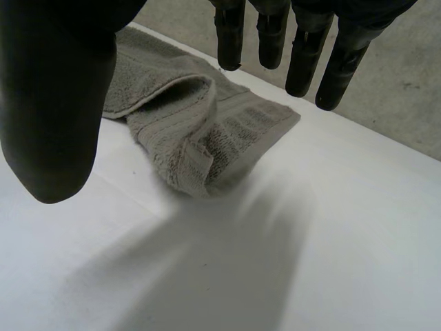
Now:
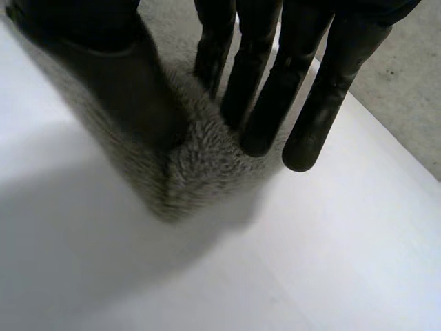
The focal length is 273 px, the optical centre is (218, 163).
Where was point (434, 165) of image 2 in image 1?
[374, 124]
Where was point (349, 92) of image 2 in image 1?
[281, 88]
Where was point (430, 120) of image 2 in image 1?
[354, 88]
